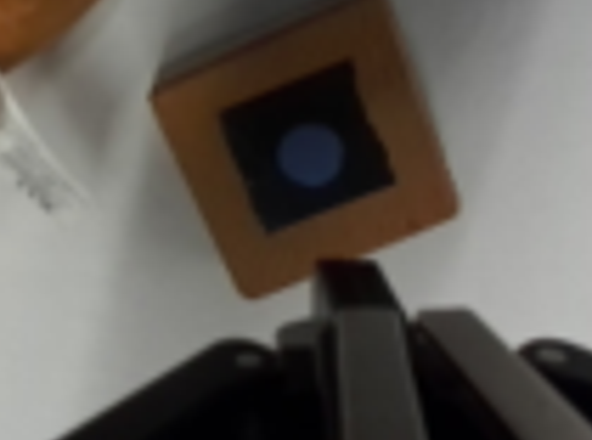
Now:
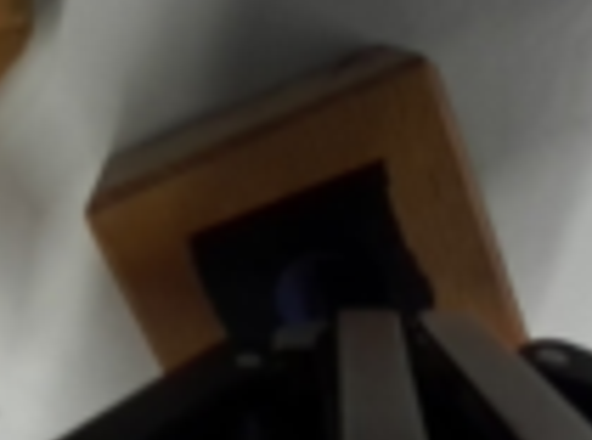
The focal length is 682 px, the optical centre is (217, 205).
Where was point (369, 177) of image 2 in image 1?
[342, 71]
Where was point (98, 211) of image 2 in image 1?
[157, 94]
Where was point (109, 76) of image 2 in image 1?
[162, 7]
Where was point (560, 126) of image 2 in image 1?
[487, 46]
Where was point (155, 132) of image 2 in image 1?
[193, 48]
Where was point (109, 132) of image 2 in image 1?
[161, 48]
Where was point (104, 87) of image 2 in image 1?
[157, 15]
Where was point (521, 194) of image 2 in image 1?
[459, 97]
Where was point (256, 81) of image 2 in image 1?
[266, 11]
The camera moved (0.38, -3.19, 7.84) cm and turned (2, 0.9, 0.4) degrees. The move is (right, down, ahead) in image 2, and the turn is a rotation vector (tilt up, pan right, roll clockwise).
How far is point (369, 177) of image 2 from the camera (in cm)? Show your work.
Same point in image 1: (342, 71)
Lens distortion: small
Without the rotation = (342, 71) rotated by (-2, -0.9, -0.4) degrees = (329, 95)
Disparity in y = 95 - 177 = -82 px
Pixels from centre = 95 - 205 = -110 px
Depth = (focal length * move down - pixels from centre * move ahead) / disparity = (682 * (-3.19) - (-110) * 7.84) / (-82) = (-2175.58 - (-862.4)) / (-82) = -1313.18 / (-82) = 16.0 cm
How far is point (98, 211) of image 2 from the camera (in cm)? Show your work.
Same point in image 1: (157, 94)
Lens distortion: small
Without the rotation = (157, 94) rotated by (-2, -0.9, -0.4) degrees = (146, 119)
Disparity in y = 119 - 211 = -92 px
Pixels from centre = 119 - 205 = -86 px
Depth = (focal length * move down - pixels from centre * move ahead) / disparity = (682 * (-3.19) - (-86) * 7.84) / (-92) = (-2175.58 - (-674.24)) / (-92) = -1501.34 / (-92) = 16.3 cm
